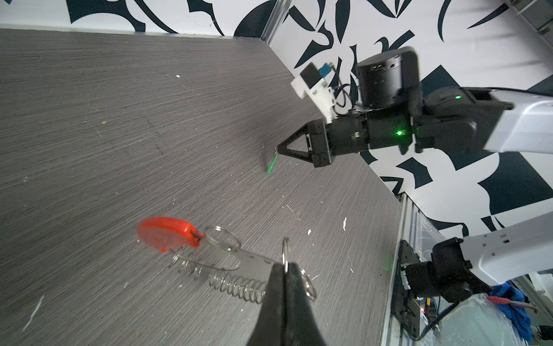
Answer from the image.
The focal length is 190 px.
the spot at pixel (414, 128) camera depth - 10 inches
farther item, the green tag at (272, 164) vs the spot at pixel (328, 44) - the spot at pixel (328, 44)
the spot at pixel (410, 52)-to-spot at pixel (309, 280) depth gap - 4 inches
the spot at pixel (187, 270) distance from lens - 9 inches
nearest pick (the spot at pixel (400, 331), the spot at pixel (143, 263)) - the spot at pixel (143, 263)
